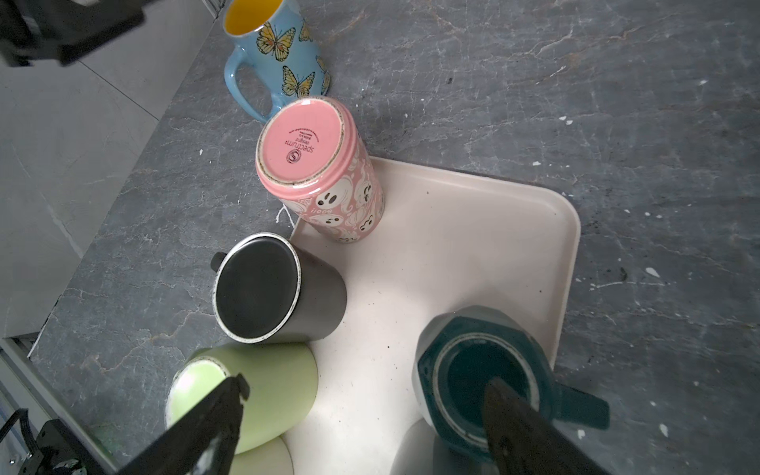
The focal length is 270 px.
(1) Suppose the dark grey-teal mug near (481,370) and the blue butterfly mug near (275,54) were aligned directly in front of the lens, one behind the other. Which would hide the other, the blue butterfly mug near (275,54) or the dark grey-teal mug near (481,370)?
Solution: the dark grey-teal mug
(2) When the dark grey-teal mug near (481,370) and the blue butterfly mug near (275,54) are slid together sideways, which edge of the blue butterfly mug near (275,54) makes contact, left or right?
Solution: right
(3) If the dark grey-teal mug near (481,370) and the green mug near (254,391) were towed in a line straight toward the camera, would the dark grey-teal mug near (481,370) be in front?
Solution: yes
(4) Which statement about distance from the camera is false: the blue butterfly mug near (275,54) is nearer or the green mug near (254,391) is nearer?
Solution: the blue butterfly mug is nearer
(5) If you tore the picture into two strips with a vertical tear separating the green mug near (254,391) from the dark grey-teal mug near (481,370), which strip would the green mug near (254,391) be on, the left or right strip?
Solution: left
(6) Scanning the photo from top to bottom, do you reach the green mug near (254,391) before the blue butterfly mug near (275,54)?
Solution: no
